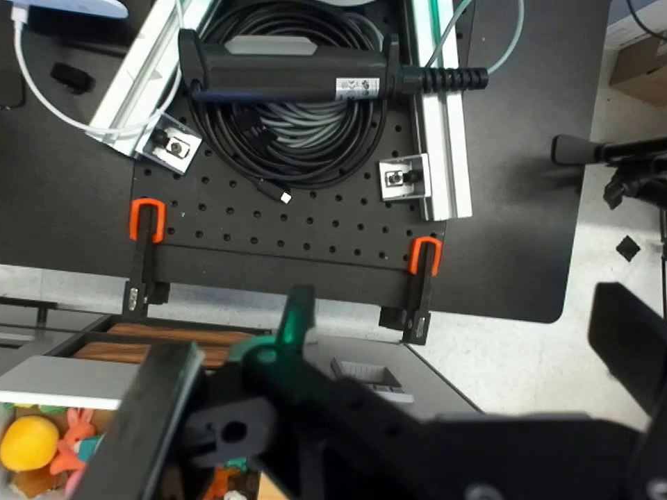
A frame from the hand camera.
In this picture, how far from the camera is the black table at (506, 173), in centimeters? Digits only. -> 53.3
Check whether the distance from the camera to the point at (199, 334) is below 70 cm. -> no
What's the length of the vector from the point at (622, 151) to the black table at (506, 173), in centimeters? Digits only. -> 11.6
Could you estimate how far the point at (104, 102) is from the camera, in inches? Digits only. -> 17.1
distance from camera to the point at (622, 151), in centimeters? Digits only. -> 50.0
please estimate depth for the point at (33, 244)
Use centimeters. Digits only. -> 48.9
